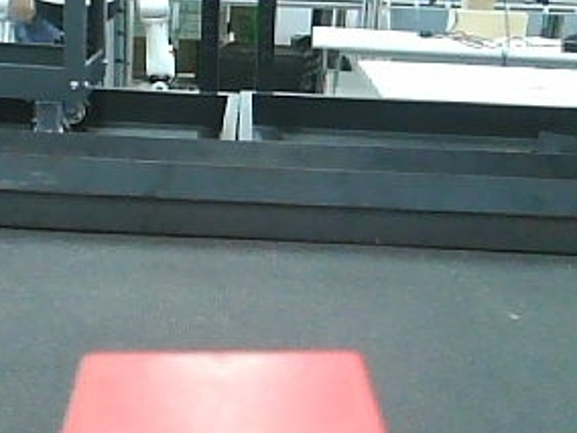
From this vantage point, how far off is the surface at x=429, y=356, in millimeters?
786 mm.
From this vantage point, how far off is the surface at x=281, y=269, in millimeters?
951 mm.
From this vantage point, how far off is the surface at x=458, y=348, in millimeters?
803 mm.
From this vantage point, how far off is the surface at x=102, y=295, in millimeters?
861 mm.
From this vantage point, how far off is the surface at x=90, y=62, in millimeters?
1746 mm.
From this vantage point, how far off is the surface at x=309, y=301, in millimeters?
876 mm.
